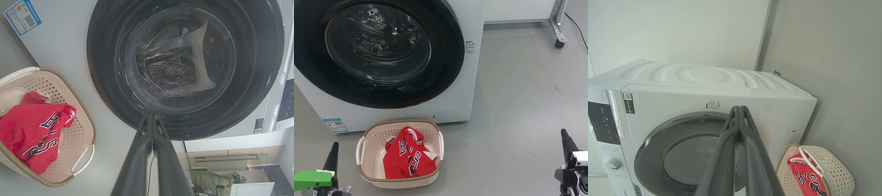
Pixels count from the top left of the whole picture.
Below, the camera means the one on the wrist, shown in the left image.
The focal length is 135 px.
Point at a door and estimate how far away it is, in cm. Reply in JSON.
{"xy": [104, 80], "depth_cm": 35.1}
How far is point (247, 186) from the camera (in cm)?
236.5
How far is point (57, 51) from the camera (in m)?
0.346
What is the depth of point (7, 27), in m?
0.322
